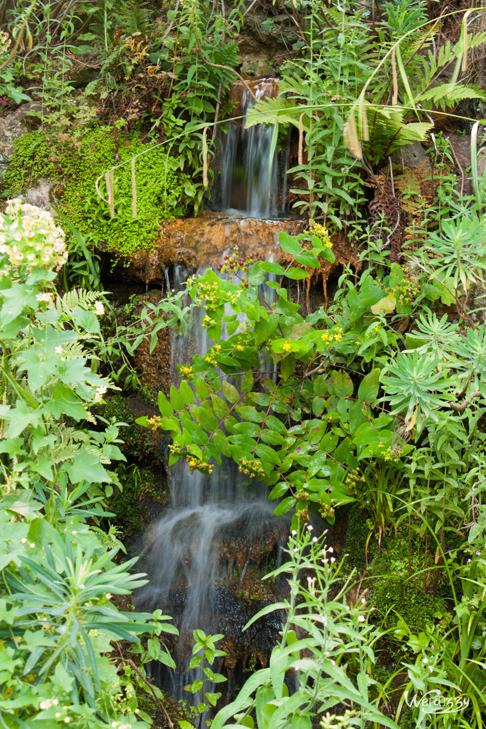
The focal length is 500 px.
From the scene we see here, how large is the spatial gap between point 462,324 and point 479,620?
1521mm

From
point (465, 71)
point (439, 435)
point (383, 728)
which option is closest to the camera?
point (383, 728)

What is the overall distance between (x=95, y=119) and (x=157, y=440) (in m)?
2.58

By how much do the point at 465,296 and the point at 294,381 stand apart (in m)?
1.00

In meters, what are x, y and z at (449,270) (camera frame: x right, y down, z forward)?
(0.94, -0.42, 2.26)

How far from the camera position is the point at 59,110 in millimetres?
4137

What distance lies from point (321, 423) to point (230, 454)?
0.49 m

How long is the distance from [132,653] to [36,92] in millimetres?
4044

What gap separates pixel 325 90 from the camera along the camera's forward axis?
322 cm

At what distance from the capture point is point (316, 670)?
3.81 feet

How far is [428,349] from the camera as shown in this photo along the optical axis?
7.32 feet

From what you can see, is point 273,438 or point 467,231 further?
point 273,438

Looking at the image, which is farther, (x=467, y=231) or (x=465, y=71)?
(x=465, y=71)

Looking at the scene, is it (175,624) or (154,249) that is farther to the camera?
(154,249)

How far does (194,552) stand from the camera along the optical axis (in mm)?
2957

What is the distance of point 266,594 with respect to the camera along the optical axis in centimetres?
270

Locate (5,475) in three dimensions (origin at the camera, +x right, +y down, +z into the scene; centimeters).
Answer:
(-73, 34, 152)

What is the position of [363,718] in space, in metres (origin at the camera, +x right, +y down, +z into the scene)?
(0.28, 0.83, 1.17)

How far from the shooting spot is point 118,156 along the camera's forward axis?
12.3 ft

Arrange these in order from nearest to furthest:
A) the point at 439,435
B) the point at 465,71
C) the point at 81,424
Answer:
the point at 439,435 → the point at 81,424 → the point at 465,71

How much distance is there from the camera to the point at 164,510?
10.9ft

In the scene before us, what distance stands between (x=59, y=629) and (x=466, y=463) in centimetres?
193

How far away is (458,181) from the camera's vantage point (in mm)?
3117
